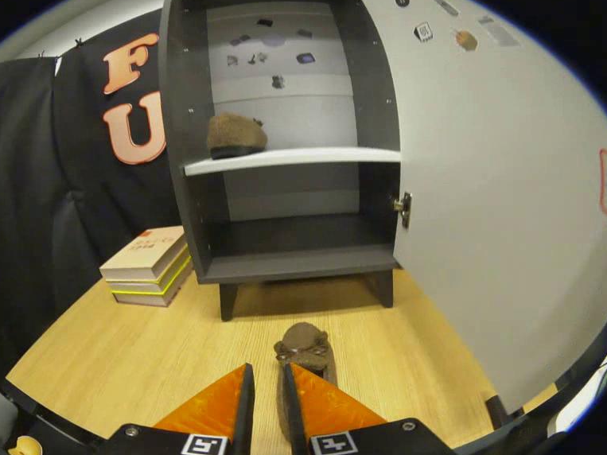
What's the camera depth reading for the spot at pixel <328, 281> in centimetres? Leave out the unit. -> 57.5
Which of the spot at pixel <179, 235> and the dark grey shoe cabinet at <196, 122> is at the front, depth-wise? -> dark grey shoe cabinet at <196, 122>
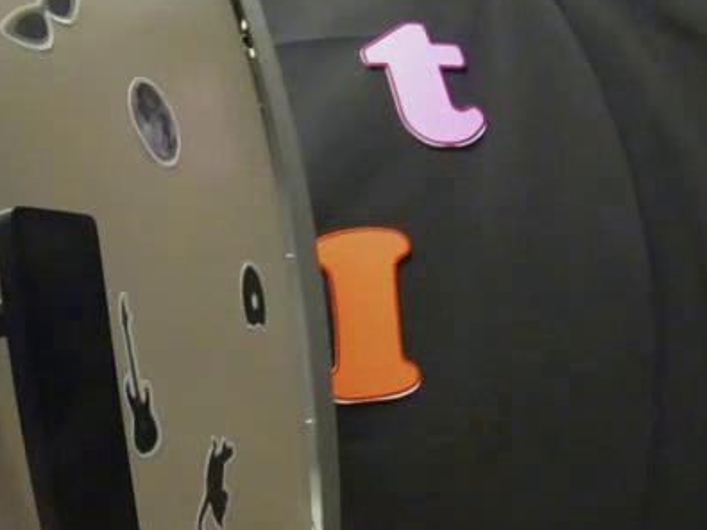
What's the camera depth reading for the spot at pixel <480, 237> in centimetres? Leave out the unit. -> 101.1
